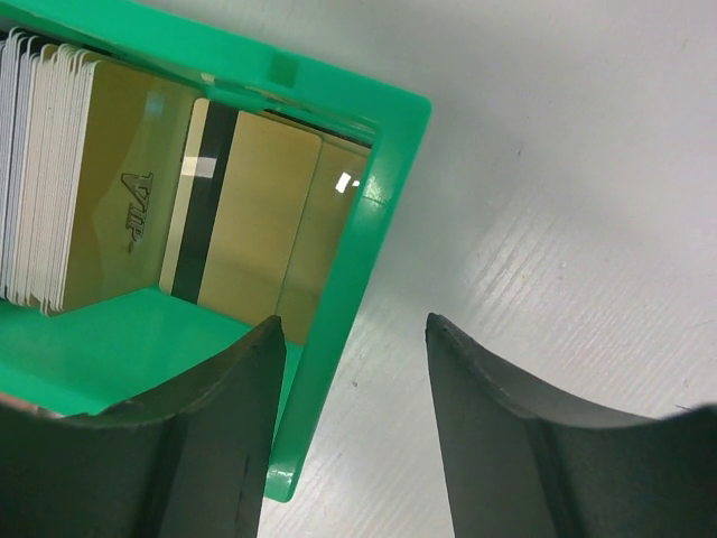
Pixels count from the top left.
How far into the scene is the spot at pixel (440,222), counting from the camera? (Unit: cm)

17.5 cm

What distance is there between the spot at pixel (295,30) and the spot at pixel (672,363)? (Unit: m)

0.209 m

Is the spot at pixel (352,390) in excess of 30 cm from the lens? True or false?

false

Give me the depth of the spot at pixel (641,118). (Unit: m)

0.160 m

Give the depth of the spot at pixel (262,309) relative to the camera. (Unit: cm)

18.4 cm

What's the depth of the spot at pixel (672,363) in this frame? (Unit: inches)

7.2 in

